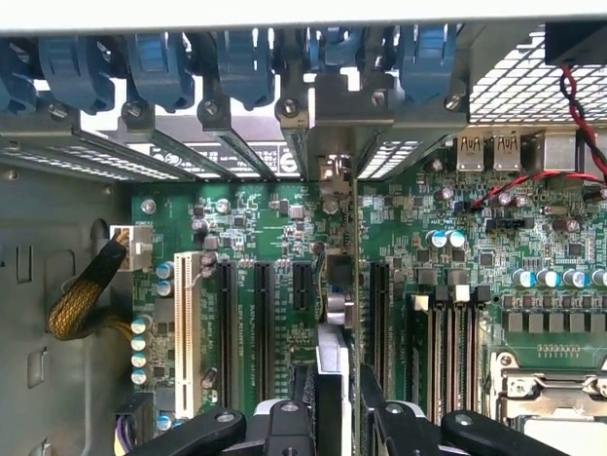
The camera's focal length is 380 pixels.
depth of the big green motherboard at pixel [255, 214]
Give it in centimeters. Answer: 21.0 cm
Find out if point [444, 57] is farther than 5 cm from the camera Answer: Yes
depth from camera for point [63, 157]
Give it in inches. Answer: 5.2 in
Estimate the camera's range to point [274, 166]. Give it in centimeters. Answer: 20.4 cm
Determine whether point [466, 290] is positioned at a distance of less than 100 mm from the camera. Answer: No
